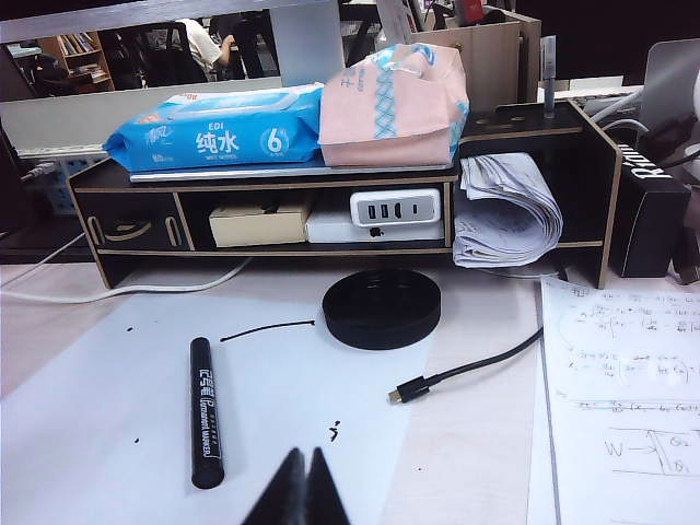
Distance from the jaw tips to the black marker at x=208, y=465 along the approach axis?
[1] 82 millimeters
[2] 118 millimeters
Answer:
2
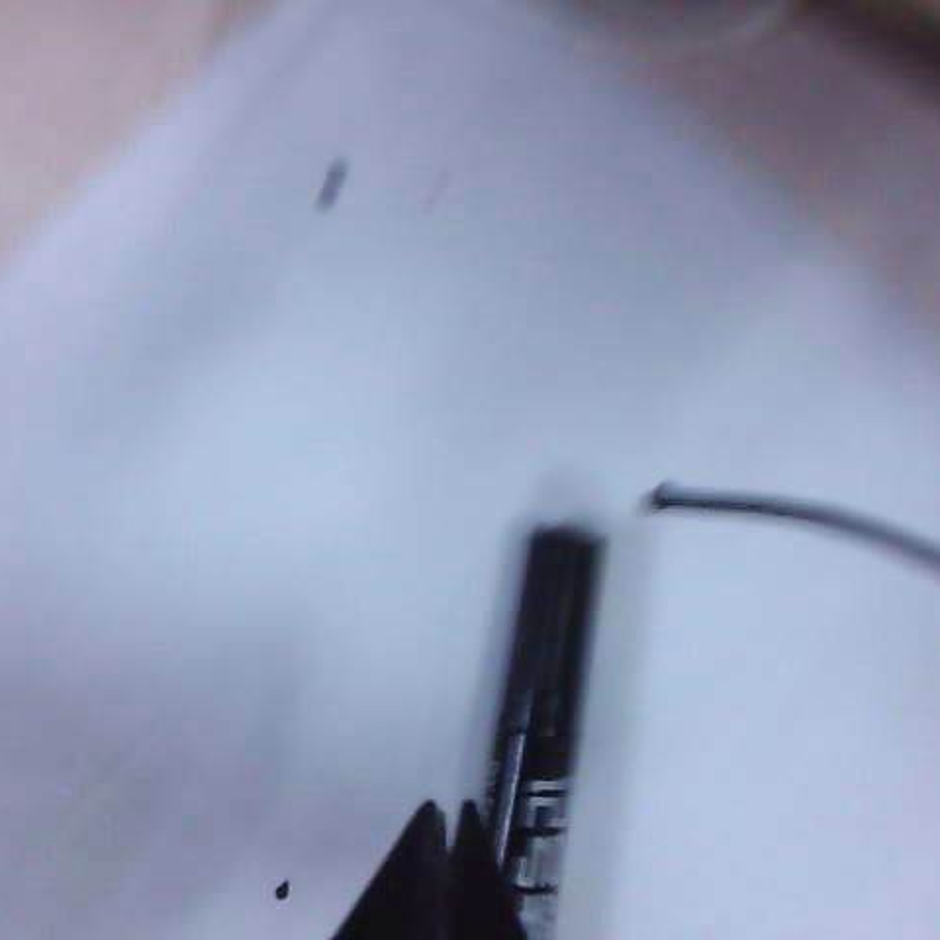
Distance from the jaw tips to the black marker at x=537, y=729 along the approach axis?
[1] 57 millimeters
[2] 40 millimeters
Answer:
1
